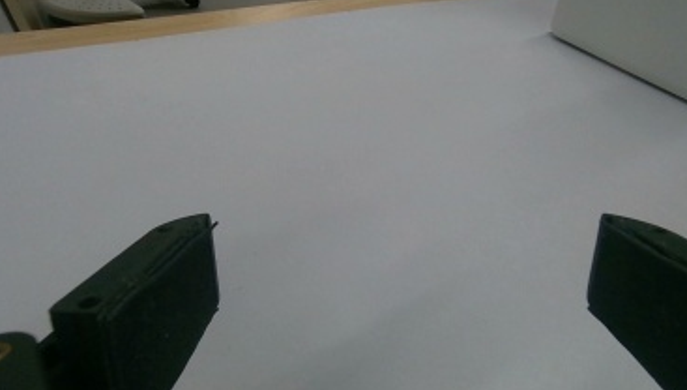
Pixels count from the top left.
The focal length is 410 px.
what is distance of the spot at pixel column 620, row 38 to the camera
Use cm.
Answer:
35.3
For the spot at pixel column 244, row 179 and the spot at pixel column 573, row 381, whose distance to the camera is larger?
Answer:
spot at pixel column 244, row 179
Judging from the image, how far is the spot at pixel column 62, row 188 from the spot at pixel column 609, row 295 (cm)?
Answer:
23.6
